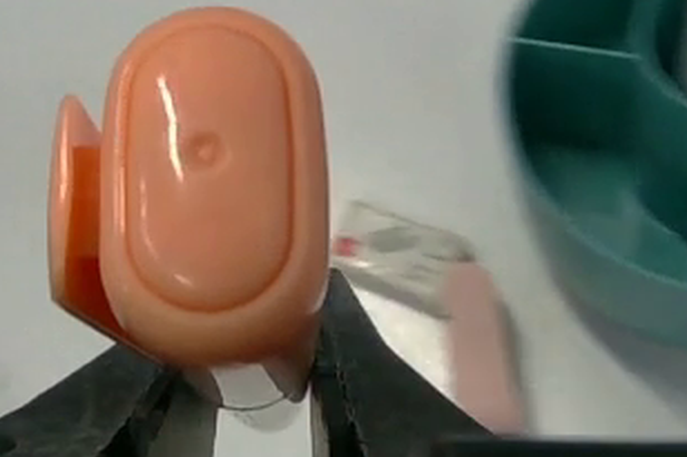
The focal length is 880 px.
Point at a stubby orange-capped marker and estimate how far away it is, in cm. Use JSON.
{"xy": [192, 197], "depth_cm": 8.4}
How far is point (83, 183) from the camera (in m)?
0.090
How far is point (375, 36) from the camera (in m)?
0.432
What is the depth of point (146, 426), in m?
0.090
